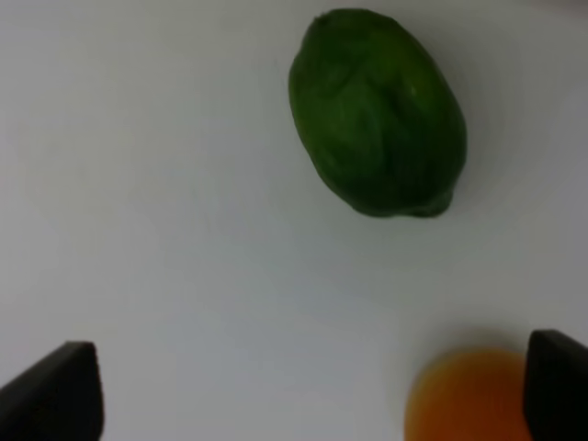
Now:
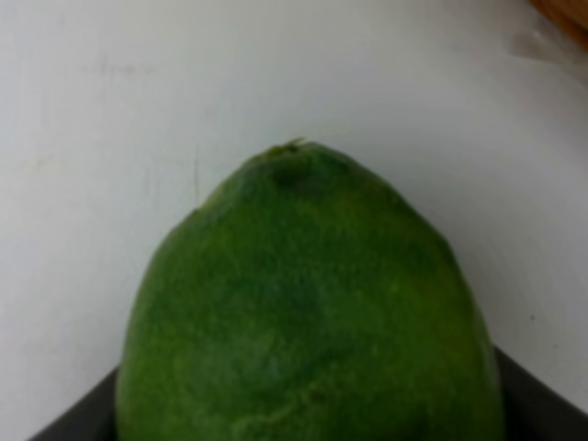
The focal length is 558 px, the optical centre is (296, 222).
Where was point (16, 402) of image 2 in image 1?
[220, 192]
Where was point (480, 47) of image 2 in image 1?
out of view
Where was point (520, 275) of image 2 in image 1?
[453, 60]
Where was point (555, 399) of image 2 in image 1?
on the gripper
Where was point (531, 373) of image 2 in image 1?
on the gripper
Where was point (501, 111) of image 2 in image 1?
out of view
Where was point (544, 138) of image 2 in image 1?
out of view
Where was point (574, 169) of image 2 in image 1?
out of view
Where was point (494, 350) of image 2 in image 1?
on the gripper
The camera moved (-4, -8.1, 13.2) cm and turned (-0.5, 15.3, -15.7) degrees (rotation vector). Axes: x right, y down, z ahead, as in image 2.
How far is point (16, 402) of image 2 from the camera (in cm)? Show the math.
Same point in image 1: (220, 192)
Lens distortion: small
Corrected for the turn = (220, 192) rotated by (0.5, -15.3, 15.7) degrees = (73, 142)
Shift in y = 142 - 402 = -260 px
Pixels from centre = 142 - 222 = -80 px
Depth = (focal length * move down - pixels from centre * move ahead) / shift = (558 * (-8.1) - (-80) * 13.2) / (-260) = (-4519.8 - (-1056)) / (-260) = -3463.8 / (-260) = 13.3 cm
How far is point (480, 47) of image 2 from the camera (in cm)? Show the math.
Same point in image 1: out of view, so can't triangulate
Estimated depth: about 14.7 cm
